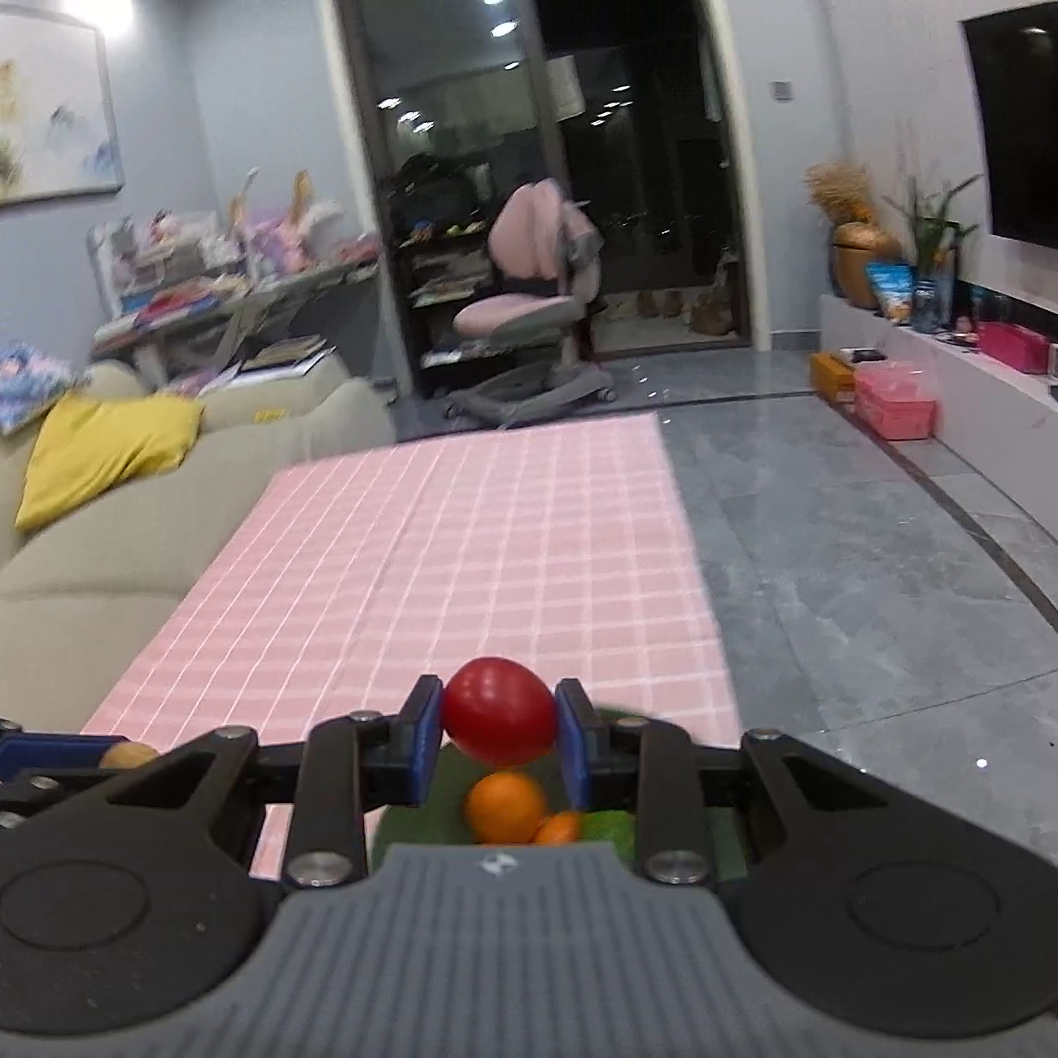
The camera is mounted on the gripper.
To grasp the red tomato, the gripper must open about 2.7 centimetres.
The yellow cushion seen at (x=91, y=446) and the red tomato seen at (x=498, y=710) are 141.9 centimetres apart.
